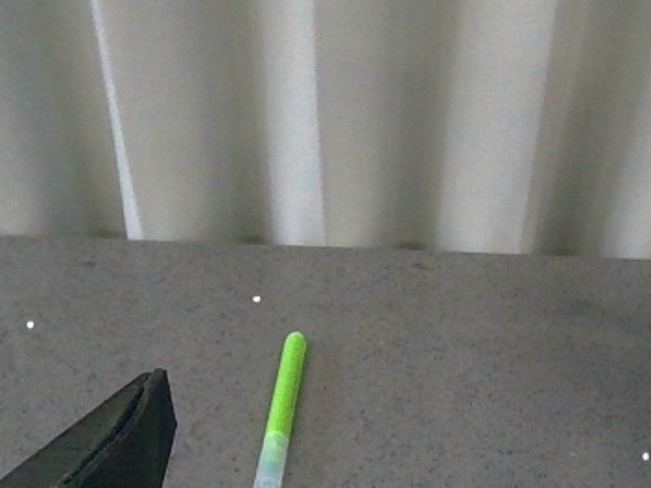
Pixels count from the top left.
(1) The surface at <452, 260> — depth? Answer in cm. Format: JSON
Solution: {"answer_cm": 63.9}
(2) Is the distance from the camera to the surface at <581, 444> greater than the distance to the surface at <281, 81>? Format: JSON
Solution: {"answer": false}
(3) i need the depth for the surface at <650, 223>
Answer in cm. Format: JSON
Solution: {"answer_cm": 62.0}
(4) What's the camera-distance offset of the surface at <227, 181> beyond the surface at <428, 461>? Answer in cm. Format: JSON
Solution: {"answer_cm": 21.9}
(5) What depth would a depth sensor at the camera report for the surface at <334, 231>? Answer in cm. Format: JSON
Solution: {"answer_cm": 64.7}
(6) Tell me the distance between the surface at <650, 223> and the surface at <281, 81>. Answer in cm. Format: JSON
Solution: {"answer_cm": 33.8}
